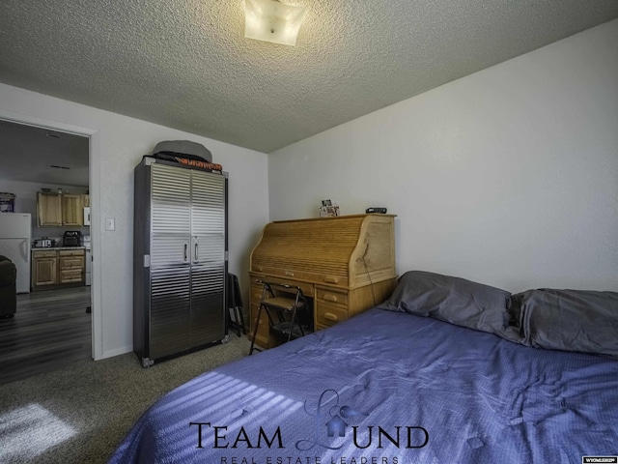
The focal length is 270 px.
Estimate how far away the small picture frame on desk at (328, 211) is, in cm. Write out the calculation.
Opposite edges: (319, 211), (339, 210)
Physical size: about 22.6 cm
Size in pixels = sqrt((339 - 319)^2 + (211 - 210)^2) = 20 px
Depth = focal length * physical size / size in pixels = 270 * 22.6 / 20 = 305.1 cm
